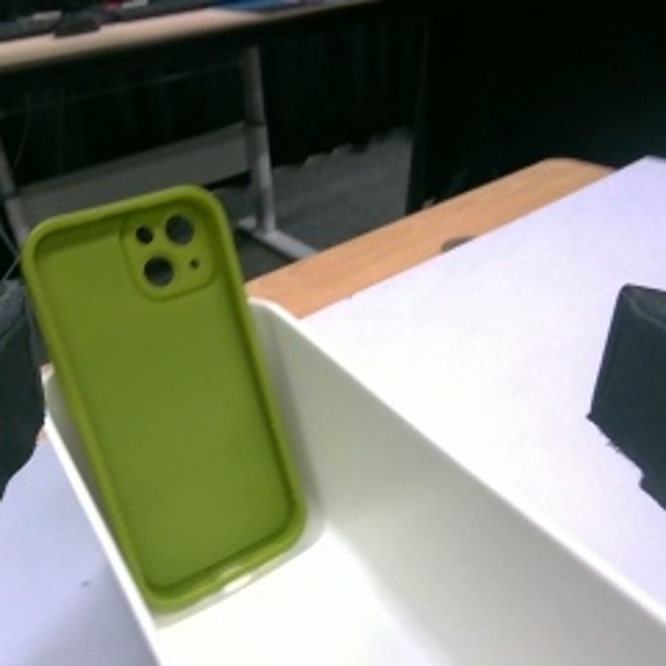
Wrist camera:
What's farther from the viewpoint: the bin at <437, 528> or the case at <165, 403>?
the case
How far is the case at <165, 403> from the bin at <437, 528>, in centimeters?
10.8 cm
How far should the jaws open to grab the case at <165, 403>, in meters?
0.075 m
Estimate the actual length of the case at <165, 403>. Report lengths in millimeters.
154 mm
